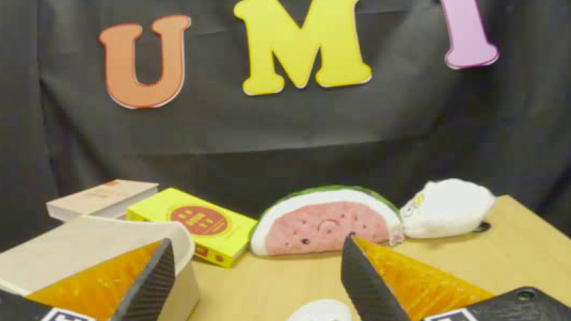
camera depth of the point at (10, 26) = 0.81 m
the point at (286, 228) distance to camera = 0.62 m
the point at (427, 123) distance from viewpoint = 0.85 m
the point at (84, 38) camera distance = 0.93 m
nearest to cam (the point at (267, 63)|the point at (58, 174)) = the point at (267, 63)
